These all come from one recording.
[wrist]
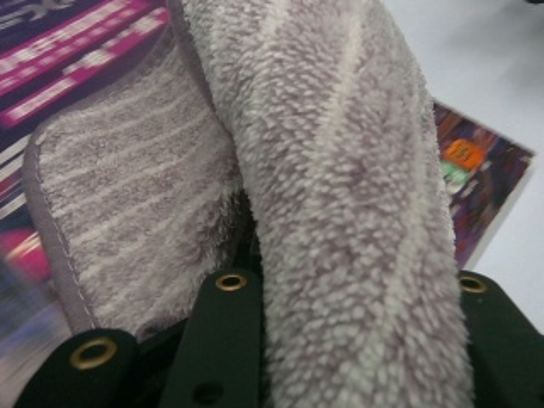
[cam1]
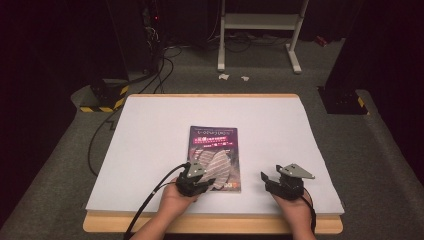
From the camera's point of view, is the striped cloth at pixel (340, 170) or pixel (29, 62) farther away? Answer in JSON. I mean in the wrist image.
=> {"estimate": "pixel (29, 62)"}
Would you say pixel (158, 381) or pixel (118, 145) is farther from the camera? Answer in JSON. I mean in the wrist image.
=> {"estimate": "pixel (118, 145)"}
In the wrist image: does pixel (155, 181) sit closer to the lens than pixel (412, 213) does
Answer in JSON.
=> {"estimate": false}
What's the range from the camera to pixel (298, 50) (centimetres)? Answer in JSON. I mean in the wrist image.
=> {"estimate_cm": 8.5}
